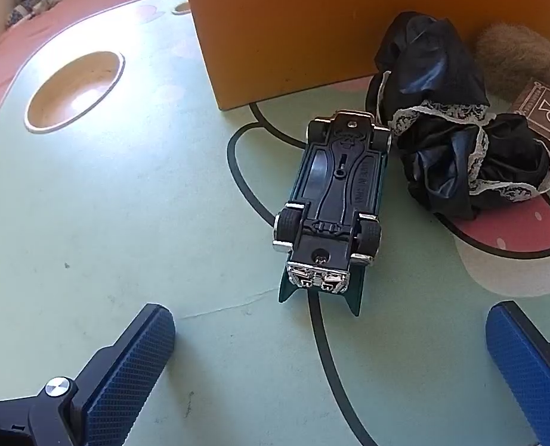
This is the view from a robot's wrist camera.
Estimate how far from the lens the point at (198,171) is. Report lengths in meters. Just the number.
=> 0.151
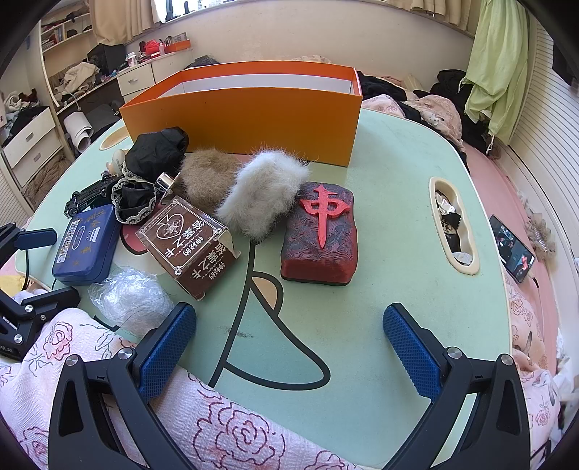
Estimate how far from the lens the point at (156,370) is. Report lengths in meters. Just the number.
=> 0.062
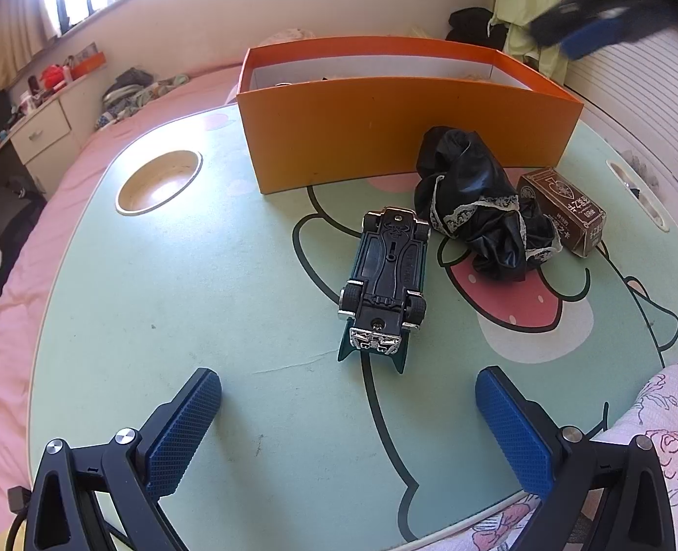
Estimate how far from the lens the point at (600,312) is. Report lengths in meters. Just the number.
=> 0.120
